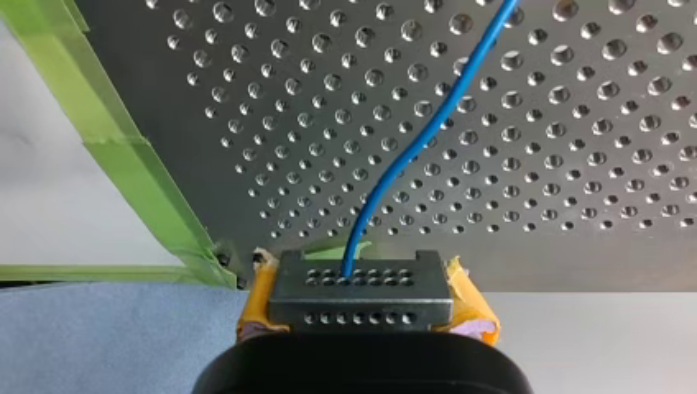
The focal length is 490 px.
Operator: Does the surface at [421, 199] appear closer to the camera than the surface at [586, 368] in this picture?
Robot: Yes
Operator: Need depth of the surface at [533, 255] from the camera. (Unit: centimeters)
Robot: 30.8
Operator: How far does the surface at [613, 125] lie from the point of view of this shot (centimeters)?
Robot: 23.0
